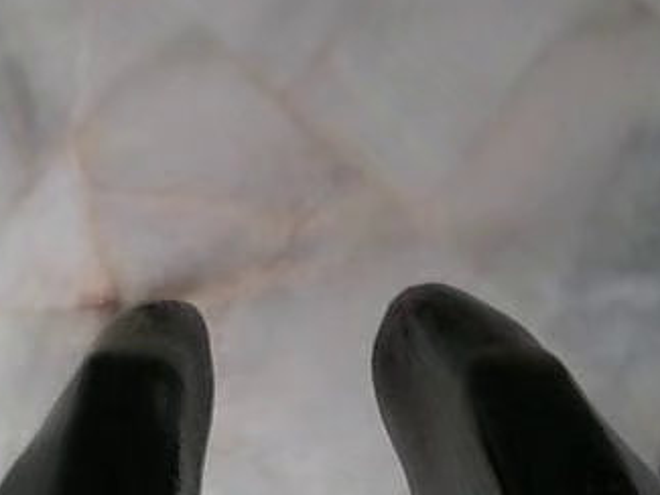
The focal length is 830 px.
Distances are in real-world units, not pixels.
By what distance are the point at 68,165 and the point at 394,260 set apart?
29.0cm

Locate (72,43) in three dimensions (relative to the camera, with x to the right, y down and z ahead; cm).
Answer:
(-22.7, -18.0, 71.4)

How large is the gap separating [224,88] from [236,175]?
7.7 cm

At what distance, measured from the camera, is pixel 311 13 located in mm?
716

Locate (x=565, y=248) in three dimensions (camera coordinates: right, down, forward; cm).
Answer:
(18.9, 0.2, 69.6)

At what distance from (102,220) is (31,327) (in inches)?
4.32

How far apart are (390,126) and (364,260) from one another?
4.52 inches

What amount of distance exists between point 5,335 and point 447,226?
1.257 ft

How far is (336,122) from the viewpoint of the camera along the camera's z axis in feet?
2.317

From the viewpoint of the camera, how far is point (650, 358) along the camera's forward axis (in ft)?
2.257

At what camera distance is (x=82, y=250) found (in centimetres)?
68.8

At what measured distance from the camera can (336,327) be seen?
2.260 feet

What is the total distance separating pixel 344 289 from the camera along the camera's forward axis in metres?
0.692

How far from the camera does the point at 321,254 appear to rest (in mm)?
695

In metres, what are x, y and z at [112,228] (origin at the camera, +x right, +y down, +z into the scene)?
(-0.185, -0.016, 0.692)

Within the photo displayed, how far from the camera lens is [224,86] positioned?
708mm

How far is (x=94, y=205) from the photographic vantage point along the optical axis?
2.275ft

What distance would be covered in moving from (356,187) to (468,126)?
105mm
